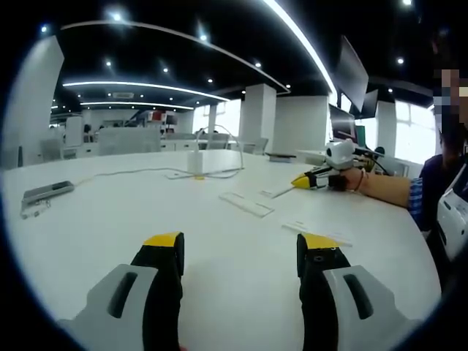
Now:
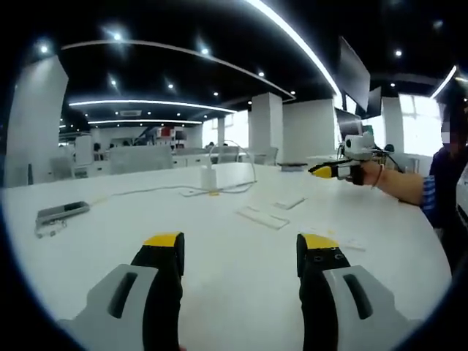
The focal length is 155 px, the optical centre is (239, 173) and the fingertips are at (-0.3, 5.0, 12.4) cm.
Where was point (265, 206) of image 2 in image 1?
[251, 194]
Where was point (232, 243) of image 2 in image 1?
[214, 229]
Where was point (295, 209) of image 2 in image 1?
[280, 198]
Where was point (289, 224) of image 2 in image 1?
[273, 212]
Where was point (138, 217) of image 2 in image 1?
[122, 198]
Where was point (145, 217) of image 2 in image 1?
[129, 198]
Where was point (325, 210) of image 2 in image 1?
[311, 203]
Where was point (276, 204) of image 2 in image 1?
[262, 192]
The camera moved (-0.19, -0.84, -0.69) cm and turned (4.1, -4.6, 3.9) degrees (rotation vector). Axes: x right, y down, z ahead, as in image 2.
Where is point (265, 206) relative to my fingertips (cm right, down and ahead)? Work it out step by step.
Same point in image 1: (251, 194)
Lens distortion: small
Corrected for the turn = (251, 194) rotated by (-4.1, 4.6, -3.9) degrees = (266, 204)
Shift in y = 204 - 206 = -2 px, too small to triangulate
Estimated depth: about 33.9 cm
Right of the camera: about 6.0 cm
Down from the camera: about 7.4 cm
Offset = (right, down, depth) - fingertips = (6.0, 7.4, 33.9) - (-0.3, 5.0, 12.4) = (6.3, 2.4, 21.5) cm
Between the fingers? no
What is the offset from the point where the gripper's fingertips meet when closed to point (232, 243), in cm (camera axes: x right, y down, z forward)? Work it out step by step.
Same point in image 1: (214, 229)
Lens distortion: small
Corrected for the turn = (214, 229) rotated by (-4.1, 4.6, -3.9) degrees = (230, 243)
Shift in x = 230 - 232 = -2 px, too small to triangulate
Estimated depth: about 20.8 cm
Right of the camera: about -1.0 cm
Down from the camera: about 10.2 cm
Offset = (right, down, depth) - fingertips = (-1.0, 10.2, 20.8) - (-0.3, 5.0, 12.4) = (-0.7, 5.2, 8.4) cm
Between the fingers? no
